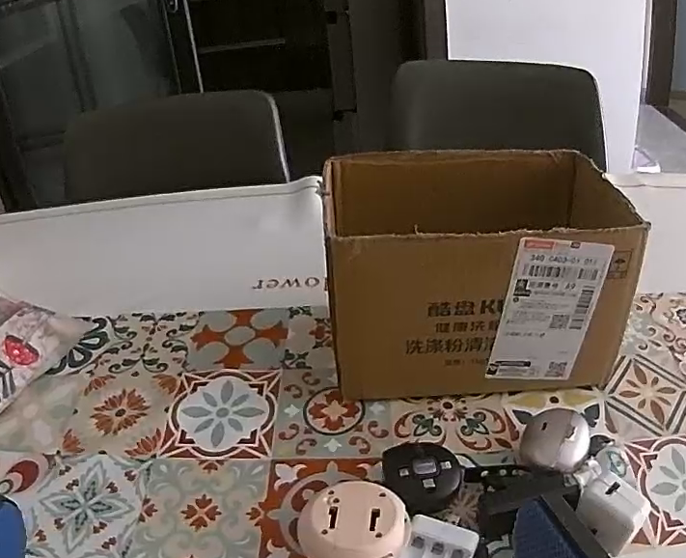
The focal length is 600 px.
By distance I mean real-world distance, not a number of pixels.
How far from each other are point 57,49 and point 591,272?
176.1 cm

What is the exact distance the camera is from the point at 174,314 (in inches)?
23.63

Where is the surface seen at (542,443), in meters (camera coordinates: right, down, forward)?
(0.146, 0.115, 0.399)

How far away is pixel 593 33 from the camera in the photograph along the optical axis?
1497 millimetres

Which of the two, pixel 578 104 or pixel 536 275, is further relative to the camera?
pixel 578 104

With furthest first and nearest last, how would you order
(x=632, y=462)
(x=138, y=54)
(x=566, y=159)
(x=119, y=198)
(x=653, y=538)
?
1. (x=138, y=54)
2. (x=119, y=198)
3. (x=566, y=159)
4. (x=632, y=462)
5. (x=653, y=538)

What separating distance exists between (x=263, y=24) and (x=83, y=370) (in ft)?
10.352

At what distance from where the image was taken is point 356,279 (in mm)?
412

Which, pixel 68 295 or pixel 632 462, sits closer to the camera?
pixel 632 462

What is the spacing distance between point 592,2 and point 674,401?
4.562ft

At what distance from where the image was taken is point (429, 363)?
451 mm

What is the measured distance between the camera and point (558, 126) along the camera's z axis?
959mm

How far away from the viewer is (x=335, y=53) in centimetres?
179.1

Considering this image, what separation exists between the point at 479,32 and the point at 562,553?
162.6 cm

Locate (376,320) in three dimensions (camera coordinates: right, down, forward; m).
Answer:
(0.025, 0.030, 0.430)

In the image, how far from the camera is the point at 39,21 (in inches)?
61.02

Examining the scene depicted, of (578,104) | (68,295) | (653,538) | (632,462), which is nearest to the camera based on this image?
(653,538)

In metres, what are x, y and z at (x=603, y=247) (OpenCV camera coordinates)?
(0.185, -0.025, 0.393)

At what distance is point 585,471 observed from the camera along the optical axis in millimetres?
380

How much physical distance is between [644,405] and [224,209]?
0.579 meters

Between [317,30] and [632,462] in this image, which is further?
[317,30]

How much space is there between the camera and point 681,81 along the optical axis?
337.0cm

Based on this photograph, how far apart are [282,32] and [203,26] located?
0.471 metres
